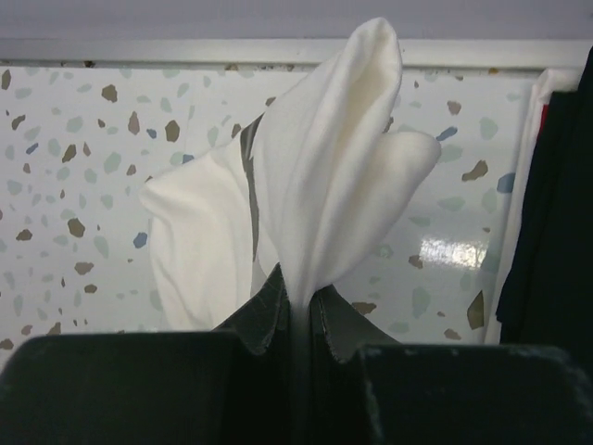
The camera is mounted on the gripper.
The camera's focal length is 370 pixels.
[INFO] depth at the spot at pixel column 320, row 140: 4.4 in
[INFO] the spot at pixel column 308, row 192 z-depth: 4.3 in
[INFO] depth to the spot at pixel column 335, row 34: 11.1 in
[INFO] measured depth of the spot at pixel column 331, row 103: 4.5 in
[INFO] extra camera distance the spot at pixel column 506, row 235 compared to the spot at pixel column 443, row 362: 8.2 in
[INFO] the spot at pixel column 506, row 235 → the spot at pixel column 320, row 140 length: 7.3 in
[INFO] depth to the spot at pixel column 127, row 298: 12.5 in
